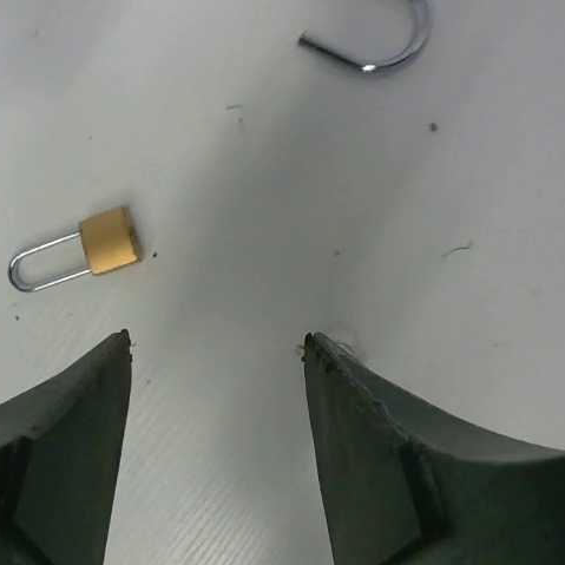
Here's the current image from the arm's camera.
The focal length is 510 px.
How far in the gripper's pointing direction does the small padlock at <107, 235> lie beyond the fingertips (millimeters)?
Roughly 103 mm ahead of the tips.
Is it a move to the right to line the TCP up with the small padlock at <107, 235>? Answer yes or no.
no
